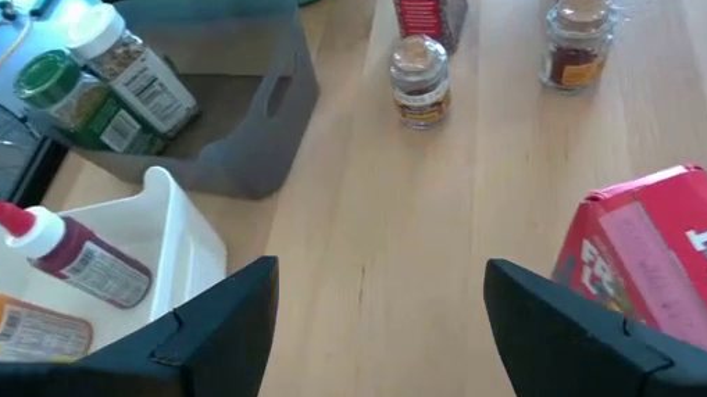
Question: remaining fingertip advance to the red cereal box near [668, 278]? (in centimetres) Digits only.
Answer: 1.8

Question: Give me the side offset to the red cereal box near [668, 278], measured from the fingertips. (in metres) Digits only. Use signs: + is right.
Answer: 0.086

